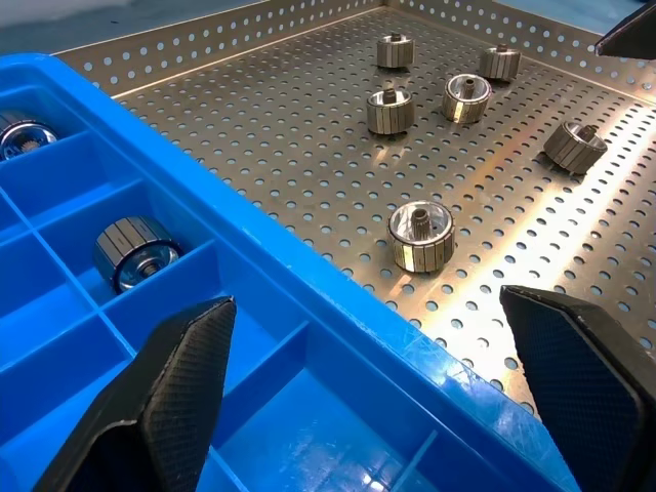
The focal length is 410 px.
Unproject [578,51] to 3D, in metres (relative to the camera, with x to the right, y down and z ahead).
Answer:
(0.255, -0.203, 0.404)

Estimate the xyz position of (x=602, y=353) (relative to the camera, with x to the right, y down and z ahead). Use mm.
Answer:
(46, 18, 67)

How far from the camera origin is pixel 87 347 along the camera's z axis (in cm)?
15.1

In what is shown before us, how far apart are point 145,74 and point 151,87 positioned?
1.3 cm

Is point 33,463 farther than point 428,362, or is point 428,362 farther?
point 33,463

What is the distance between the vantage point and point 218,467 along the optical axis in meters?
0.115

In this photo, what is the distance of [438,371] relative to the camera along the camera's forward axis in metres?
0.117

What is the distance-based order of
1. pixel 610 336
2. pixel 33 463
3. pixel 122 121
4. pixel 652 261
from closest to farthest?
pixel 610 336
pixel 33 463
pixel 122 121
pixel 652 261

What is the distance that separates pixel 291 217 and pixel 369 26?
33.4cm

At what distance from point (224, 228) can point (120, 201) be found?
7.2 cm

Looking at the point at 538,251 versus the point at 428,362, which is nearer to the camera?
the point at 428,362

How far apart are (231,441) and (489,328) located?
136 millimetres

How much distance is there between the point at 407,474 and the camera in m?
0.119

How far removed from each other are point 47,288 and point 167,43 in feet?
0.869

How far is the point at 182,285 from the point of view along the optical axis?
0.563 feet

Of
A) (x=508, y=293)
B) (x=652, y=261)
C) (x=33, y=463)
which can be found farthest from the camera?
(x=652, y=261)

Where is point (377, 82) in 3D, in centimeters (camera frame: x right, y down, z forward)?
(4.7, -16.1, 38.3)

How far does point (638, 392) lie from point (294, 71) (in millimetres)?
389

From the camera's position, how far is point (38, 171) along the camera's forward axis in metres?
0.209

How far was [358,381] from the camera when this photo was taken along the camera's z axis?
0.146 metres

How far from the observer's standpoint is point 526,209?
27.2cm

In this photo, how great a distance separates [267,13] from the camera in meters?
0.412

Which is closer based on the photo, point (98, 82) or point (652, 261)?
point (652, 261)
